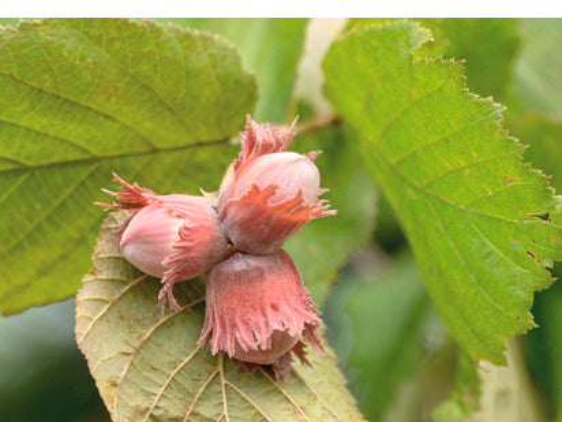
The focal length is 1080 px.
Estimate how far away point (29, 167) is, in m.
0.263
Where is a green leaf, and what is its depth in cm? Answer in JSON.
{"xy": [205, 392], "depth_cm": 23.5}
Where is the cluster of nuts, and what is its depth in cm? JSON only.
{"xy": [235, 247], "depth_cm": 22.3}
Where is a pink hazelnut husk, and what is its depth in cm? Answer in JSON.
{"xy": [168, 235], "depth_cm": 21.9}
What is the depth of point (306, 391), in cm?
24.4
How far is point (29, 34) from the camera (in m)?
0.243
